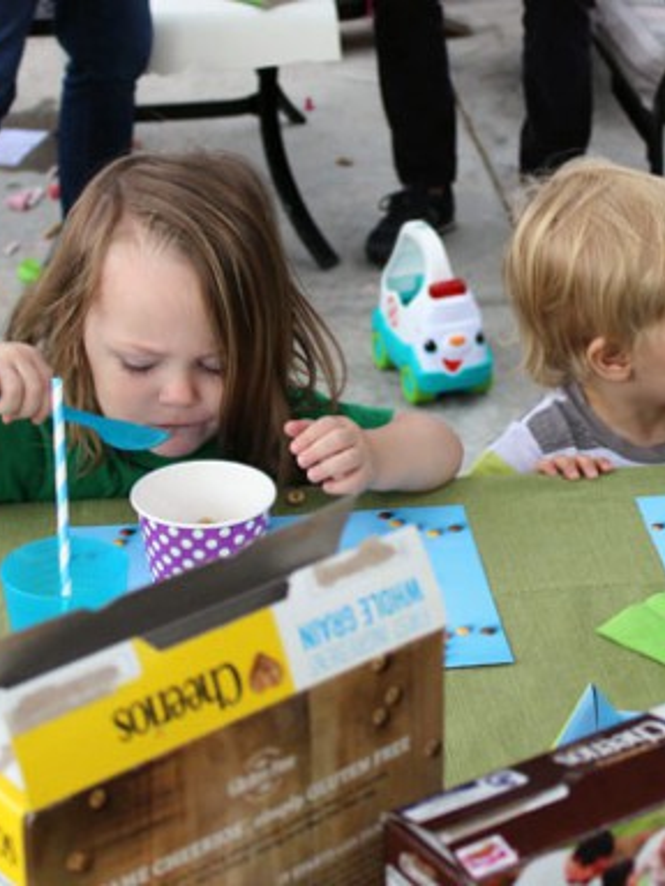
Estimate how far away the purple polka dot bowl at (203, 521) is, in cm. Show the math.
Opposite edges: (139, 532), (274, 483)
Physical size ≈ 12.5 cm
Size in the image = √((274 - 139)² + (532 - 483)²) = 144 px
Focal length ≈ 1780 px
Depth = focal length · physical size / size in the image = 1780 · 12.5 / 144 = 154.5 cm
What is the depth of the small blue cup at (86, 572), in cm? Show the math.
Opposite edges: (1, 592), (129, 555)
Physical size ≈ 11.2 cm
Size in the image = √((129 - 1)² + (592 - 555)²) = 133 px
Depth = focal length · physical size / size in the image = 1780 · 11.2 / 133 = 149.9 cm
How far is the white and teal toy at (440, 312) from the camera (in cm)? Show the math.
Opposite edges: (407, 222), (457, 395)
Physical size ≈ 38.3 cm
Size in the image = √((457 - 407)² + (395 - 222)²) = 180 px
Depth = focal length · physical size / size in the image = 1780 · 38.3 / 180 = 378.7 cm
